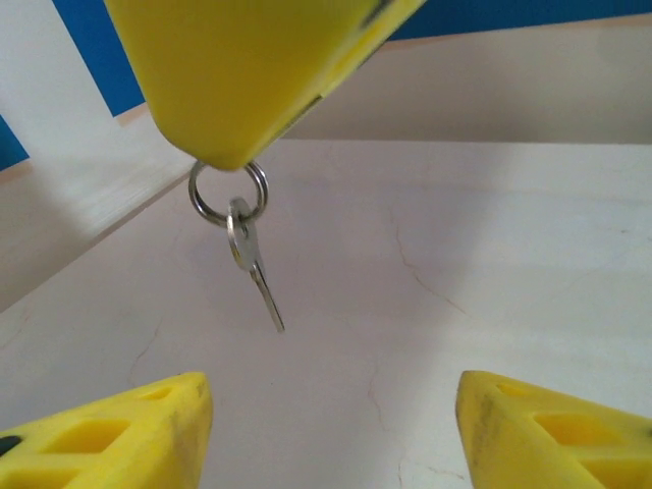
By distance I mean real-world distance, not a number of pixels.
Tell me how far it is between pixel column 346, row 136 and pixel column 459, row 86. 21.7cm.
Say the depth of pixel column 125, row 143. 58.8cm.
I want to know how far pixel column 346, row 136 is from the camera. 73.5cm.
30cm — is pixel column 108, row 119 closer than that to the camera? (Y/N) N.
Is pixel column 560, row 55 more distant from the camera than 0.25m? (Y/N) Y.
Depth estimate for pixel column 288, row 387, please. 29.9cm.
